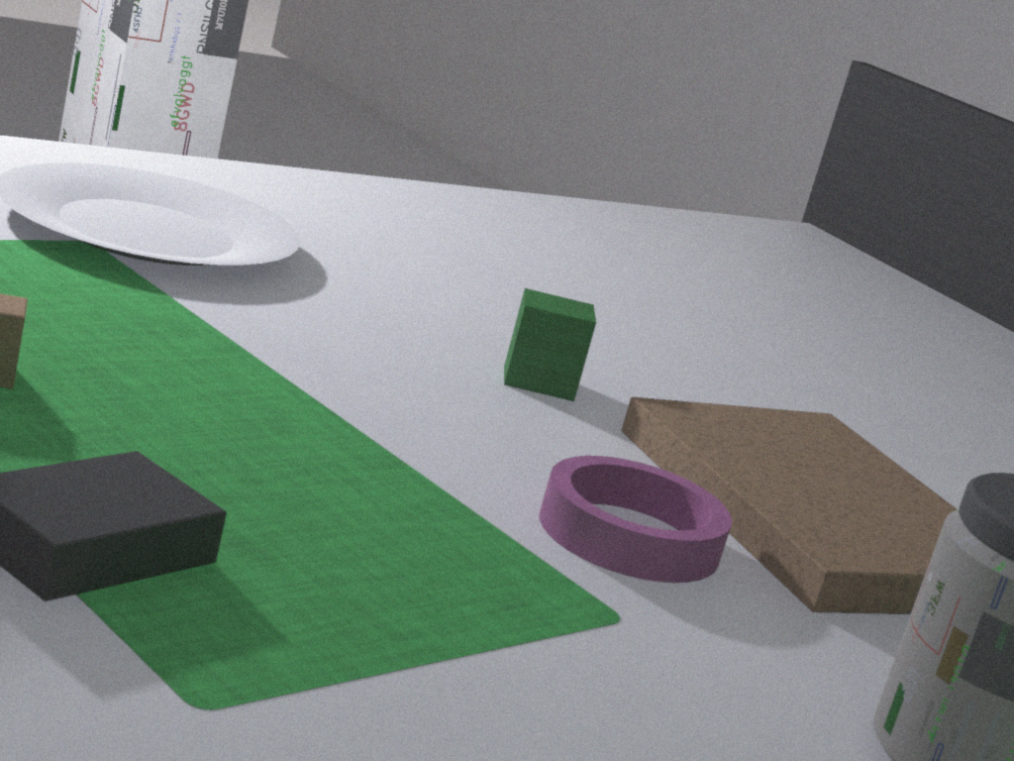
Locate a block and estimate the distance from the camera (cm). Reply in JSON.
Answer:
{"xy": [550, 345], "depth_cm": 108.1}

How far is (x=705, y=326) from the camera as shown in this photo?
1.331m

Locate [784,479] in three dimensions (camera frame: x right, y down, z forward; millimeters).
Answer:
(157, 56, 985)

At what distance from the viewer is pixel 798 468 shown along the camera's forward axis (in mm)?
1008

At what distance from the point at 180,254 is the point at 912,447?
507 millimetres

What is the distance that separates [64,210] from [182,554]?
1.644 feet

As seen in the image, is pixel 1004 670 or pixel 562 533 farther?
pixel 562 533

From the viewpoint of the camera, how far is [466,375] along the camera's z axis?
109.0cm

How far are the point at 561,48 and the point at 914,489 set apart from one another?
3.684 m

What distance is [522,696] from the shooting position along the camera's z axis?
0.729 meters

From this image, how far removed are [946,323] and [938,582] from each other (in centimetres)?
83.8

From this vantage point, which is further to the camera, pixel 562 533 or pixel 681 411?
pixel 681 411

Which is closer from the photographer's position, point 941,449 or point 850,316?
point 941,449

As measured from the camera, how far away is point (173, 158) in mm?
1406

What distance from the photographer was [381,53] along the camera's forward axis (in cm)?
530.2

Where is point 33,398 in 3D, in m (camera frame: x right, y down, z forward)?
(-0.241, 0.009, 0.889)

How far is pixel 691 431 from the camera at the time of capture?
1.022 metres

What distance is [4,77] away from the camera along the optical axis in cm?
452.3
